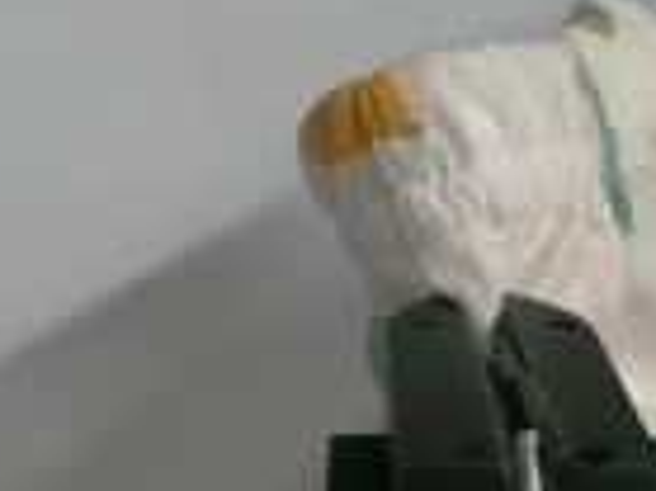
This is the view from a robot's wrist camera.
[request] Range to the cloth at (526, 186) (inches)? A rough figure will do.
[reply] 5 in
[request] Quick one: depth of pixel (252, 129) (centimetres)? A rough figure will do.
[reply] 28 cm
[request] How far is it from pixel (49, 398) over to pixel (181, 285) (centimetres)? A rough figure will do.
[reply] 4 cm
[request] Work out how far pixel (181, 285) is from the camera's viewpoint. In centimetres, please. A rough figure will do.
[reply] 23 cm
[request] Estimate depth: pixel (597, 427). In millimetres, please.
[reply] 84 mm
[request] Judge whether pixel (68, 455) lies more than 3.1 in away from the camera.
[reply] Yes
